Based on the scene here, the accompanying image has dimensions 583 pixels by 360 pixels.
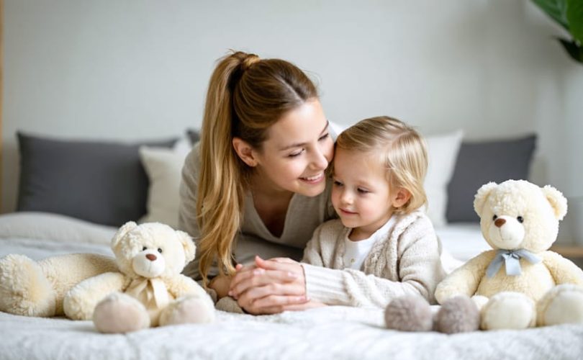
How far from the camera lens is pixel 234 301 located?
1.64m

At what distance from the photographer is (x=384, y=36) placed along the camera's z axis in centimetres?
345

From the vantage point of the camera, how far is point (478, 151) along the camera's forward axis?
3162 mm

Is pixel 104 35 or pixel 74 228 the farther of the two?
pixel 104 35

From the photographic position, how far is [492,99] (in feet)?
11.3

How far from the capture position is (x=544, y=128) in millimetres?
3422

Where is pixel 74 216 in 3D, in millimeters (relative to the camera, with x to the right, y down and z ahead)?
(-947, 159, 3090)

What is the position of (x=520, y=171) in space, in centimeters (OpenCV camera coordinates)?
(100, -4, 311)

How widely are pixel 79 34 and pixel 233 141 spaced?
2057mm

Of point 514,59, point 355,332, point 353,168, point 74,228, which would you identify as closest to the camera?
point 355,332

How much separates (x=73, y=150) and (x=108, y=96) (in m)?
0.46

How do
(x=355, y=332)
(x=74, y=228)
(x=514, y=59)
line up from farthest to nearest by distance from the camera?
(x=514, y=59), (x=74, y=228), (x=355, y=332)

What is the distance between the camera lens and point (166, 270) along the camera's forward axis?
1.47m

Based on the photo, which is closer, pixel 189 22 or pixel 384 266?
pixel 384 266

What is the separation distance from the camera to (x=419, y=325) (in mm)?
1253

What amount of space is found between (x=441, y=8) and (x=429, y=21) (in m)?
0.09

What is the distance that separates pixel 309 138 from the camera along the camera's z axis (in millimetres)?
1697

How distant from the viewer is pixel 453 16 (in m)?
3.42

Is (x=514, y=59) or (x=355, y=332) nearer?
(x=355, y=332)

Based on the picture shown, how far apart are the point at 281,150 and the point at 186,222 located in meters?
0.42

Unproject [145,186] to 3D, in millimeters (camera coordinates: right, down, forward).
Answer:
(-650, 27, 3158)

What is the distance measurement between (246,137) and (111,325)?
0.70 m

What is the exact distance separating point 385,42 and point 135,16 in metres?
1.24
